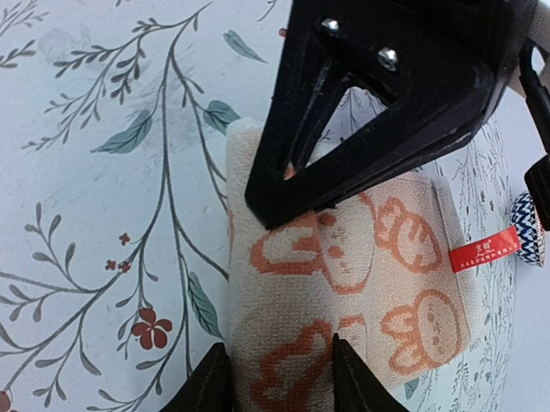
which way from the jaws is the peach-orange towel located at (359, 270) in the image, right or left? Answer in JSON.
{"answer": "right"}
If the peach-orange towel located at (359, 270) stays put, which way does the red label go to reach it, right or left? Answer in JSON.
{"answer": "left"}
